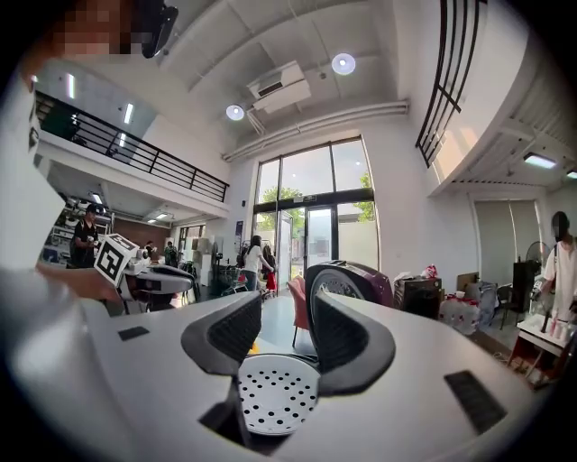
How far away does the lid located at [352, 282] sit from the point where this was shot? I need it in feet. approximately 0.7 ft
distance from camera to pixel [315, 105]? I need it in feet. approximately 11.9 ft
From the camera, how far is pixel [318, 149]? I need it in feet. approximately 12.6 ft
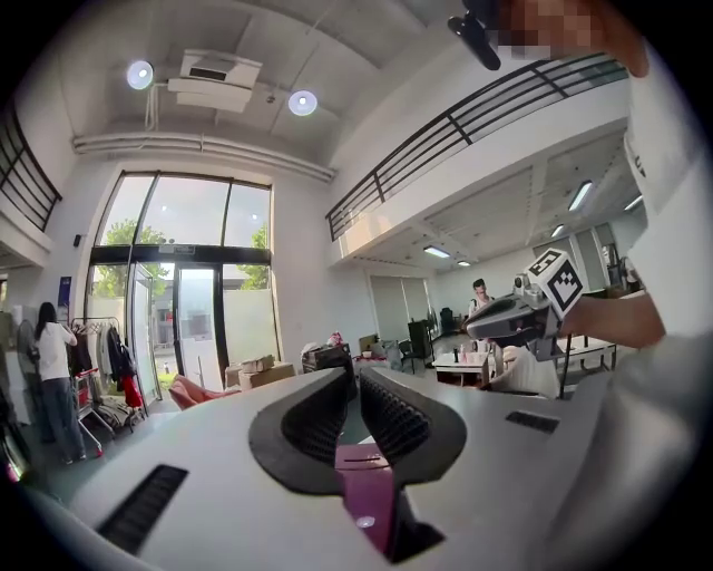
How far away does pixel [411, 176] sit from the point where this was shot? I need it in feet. approximately 7.4 ft
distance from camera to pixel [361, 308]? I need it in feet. approximately 13.3 ft
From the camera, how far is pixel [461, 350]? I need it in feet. approximately 5.5 ft
